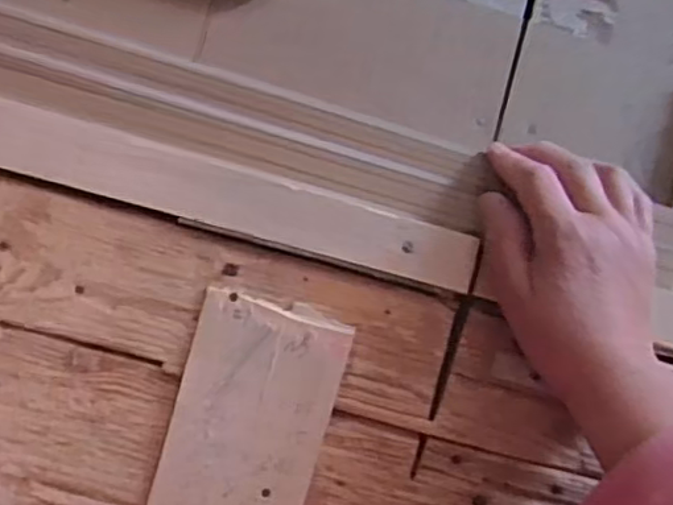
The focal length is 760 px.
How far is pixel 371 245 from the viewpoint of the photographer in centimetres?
40.3

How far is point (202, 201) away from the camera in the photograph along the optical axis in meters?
0.404

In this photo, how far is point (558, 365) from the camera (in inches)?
14.29

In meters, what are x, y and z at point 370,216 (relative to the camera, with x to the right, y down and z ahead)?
(0.018, -0.019, 0.404)

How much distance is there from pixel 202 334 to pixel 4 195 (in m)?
0.124

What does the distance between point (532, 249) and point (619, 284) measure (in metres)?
0.046

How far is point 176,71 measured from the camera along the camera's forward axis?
439 mm

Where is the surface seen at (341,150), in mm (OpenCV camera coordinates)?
(3, -57, 428)

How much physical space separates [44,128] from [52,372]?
128mm

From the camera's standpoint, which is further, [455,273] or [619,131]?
[619,131]

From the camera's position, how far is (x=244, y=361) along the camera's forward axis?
40.3cm

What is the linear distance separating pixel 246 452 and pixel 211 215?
0.420ft

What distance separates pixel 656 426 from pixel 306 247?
194 mm

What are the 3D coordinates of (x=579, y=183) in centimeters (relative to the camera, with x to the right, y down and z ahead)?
(12.4, -3.5, 38.1)

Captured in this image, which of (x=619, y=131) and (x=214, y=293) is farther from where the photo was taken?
(x=619, y=131)

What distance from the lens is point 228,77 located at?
17.39 inches

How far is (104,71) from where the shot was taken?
43.0 cm

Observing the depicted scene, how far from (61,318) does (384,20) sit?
0.815ft

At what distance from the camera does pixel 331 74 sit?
44.5 cm

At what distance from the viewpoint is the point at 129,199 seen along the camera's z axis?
0.405m

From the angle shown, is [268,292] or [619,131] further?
[619,131]
